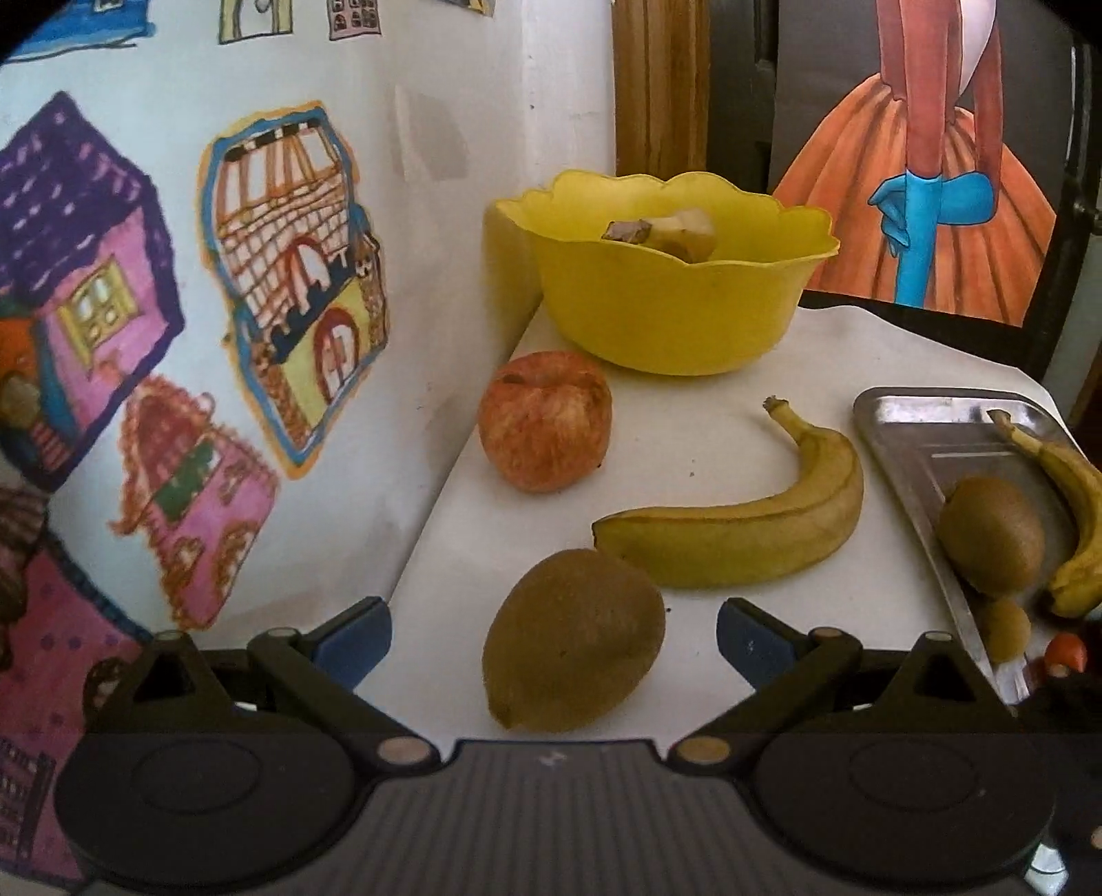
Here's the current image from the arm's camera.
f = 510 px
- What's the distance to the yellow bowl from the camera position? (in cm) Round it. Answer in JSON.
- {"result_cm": 25}
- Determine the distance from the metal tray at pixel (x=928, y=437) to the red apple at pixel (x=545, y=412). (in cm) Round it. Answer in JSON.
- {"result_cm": 25}
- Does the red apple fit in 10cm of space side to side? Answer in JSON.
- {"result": true}
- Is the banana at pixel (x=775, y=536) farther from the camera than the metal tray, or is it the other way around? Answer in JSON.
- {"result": "metal tray"}
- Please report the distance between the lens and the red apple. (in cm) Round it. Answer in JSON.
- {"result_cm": 21}
